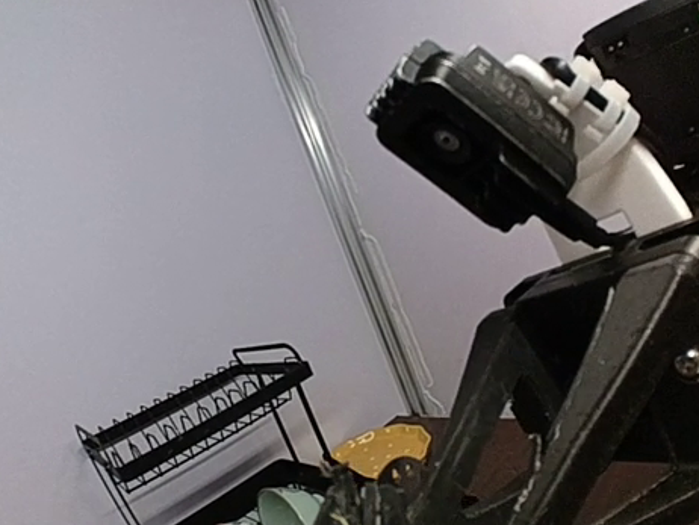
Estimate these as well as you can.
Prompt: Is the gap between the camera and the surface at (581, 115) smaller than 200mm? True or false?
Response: True.

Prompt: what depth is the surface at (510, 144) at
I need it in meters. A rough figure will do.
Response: 0.11

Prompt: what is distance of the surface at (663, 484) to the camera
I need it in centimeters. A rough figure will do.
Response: 10

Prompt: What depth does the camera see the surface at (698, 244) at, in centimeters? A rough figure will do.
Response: 10

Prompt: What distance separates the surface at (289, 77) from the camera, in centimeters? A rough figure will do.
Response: 92

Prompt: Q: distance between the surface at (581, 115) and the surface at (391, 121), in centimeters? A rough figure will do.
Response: 5

